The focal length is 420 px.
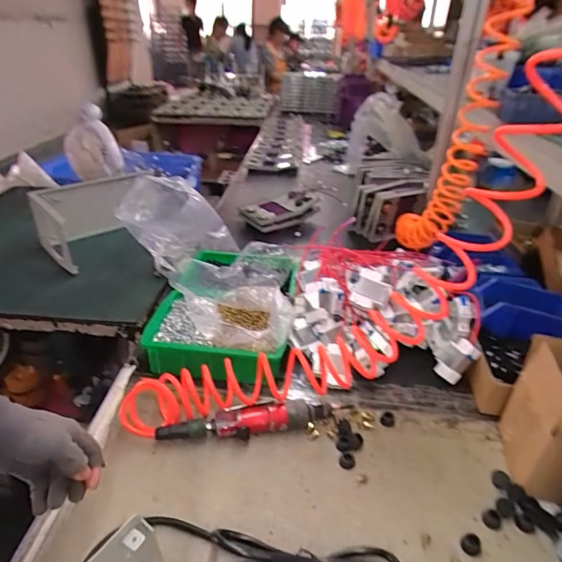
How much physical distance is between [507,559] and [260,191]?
1368mm

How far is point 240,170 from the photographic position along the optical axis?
6.015ft

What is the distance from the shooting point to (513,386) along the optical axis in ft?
2.13

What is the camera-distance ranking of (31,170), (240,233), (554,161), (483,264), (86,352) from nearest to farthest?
(554,161), (483,264), (86,352), (240,233), (31,170)

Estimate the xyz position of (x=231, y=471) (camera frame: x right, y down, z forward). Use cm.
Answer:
(-7.1, 27.5, 60.9)

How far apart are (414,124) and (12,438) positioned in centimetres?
196.8

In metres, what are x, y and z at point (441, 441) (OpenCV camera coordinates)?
(0.248, 0.248, 0.654)

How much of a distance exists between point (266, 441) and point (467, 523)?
0.29 meters

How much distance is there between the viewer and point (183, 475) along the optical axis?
1.989 feet

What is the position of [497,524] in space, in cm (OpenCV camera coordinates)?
(27.7, 31.2, 54.3)

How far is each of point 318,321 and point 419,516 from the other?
371 millimetres

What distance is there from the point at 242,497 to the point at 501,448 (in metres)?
0.40

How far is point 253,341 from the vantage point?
722mm

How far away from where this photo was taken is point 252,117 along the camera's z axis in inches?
107.96

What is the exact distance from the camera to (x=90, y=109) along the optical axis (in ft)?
4.67

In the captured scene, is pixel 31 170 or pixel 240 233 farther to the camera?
pixel 31 170

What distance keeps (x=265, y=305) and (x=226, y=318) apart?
0.08 meters

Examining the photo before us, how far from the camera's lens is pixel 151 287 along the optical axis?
40.79 inches

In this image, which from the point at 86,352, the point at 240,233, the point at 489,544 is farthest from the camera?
the point at 240,233

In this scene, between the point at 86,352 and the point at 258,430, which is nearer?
the point at 258,430

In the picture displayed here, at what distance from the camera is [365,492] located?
1.906 feet

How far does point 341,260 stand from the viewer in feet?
2.91
